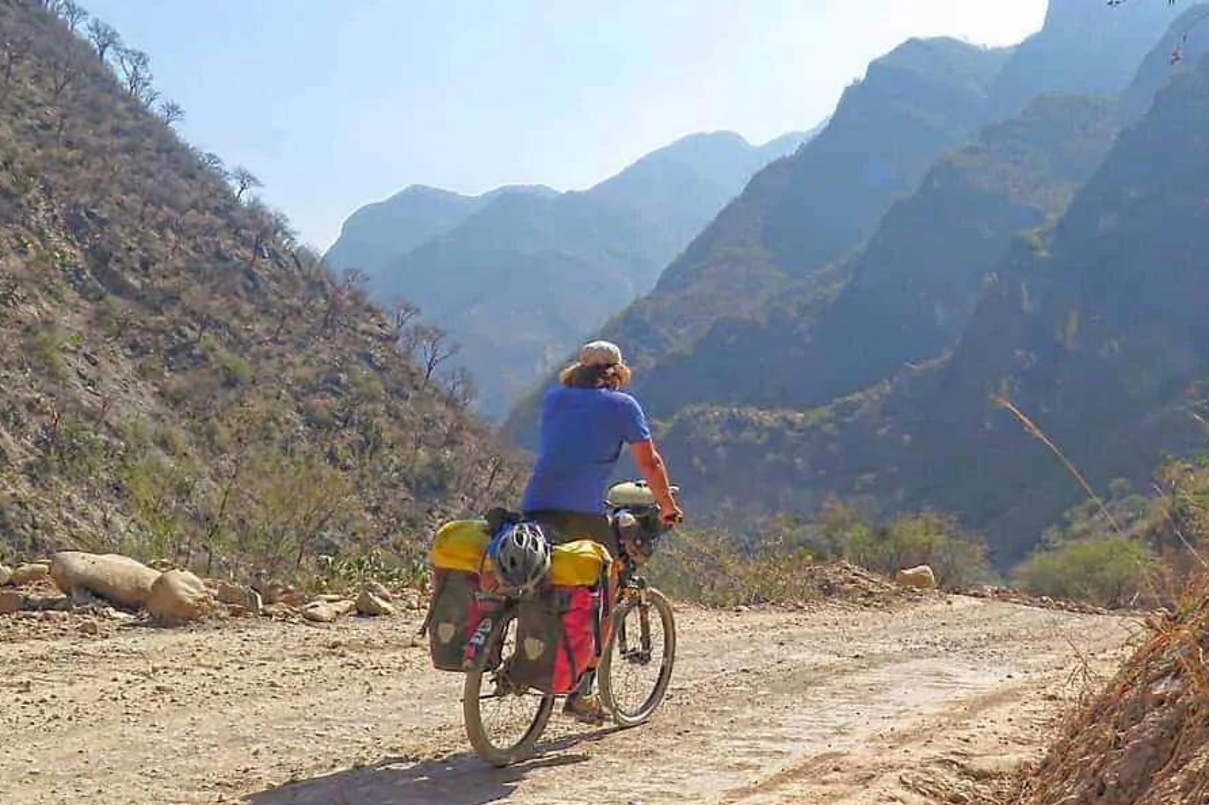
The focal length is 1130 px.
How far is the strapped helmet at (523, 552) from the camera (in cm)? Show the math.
Opposite edges: (520, 520), (520, 592)
Actual span ≈ 30.1 cm
Span in the image = 592 − 520 = 72 px
Distance = focal length × actual span ÷ span in the image = 1130 × 30.1 ÷ 72 = 472.4 cm
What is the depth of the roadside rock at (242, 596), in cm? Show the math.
Opposite edges: (216, 597), (262, 600)
Actual span ≈ 34.8 cm
Span in the image = √((262 − 216)² + (600 − 597)²) = 46 px
Distance = focal length × actual span ÷ span in the image = 1130 × 34.8 ÷ 46 = 854.9 cm
